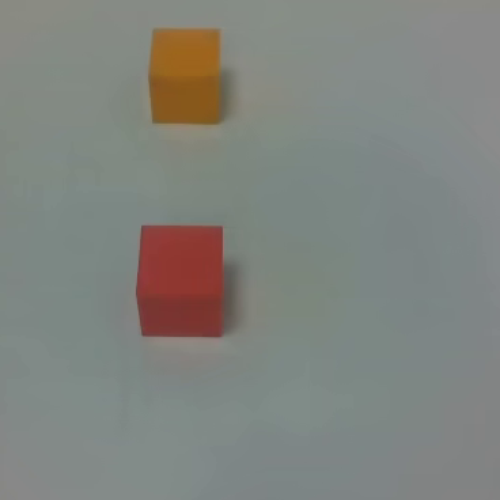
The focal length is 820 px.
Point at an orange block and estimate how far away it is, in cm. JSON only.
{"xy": [185, 53], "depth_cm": 48.5}
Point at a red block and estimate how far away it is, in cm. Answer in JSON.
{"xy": [178, 290], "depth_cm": 38.6}
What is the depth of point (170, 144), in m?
0.50
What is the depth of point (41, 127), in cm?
50.7
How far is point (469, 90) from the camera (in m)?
0.52
